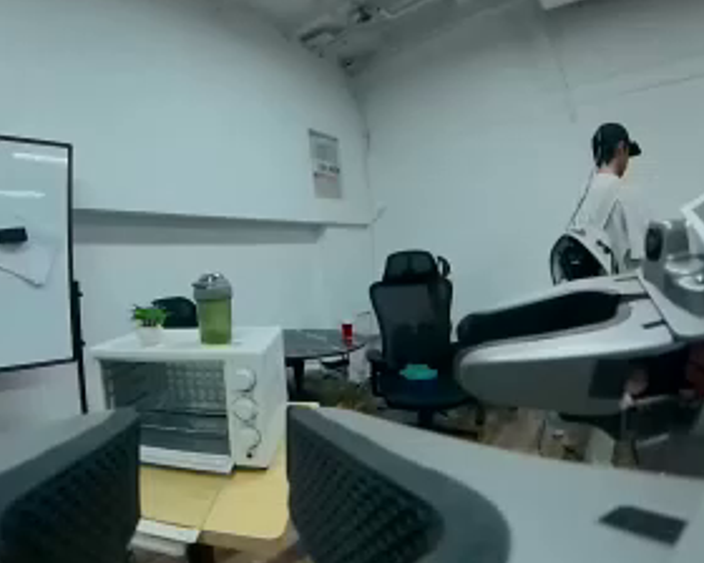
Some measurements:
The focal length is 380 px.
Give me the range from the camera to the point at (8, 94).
Looks like 40.4 in.
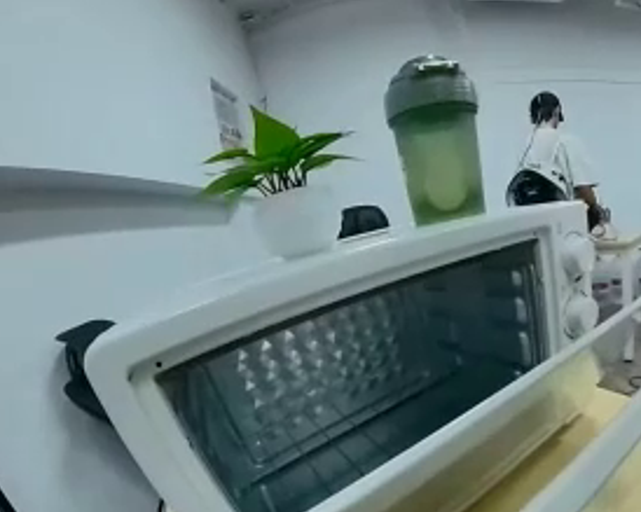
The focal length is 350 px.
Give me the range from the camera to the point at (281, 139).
Looks like 9.9 in.
